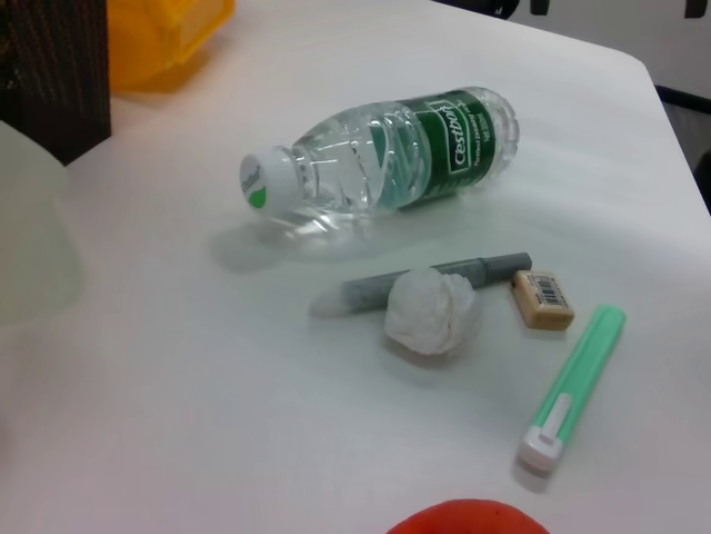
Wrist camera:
Guess how far the spot at pixel 120,377 is from the lens. [cm]
27.3 cm.

How much extra depth does the spot at pixel 564,277 have over the spot at pixel 519,484 (cm)?
11.4 cm.

Is the spot at pixel 553,75 more remote from the camera than the spot at pixel 494,423?
Yes.

